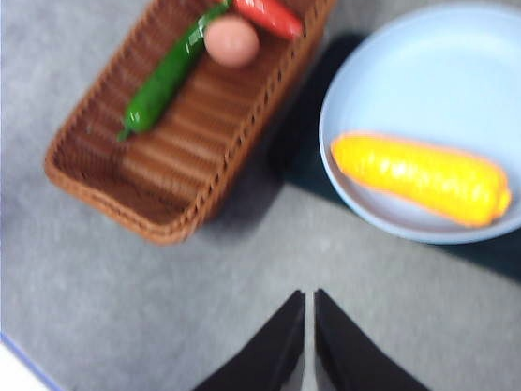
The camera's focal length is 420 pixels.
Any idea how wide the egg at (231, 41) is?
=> 5.1 centimetres
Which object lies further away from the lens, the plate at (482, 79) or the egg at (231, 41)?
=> the egg
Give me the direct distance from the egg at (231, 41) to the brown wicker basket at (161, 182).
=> 15.3 centimetres
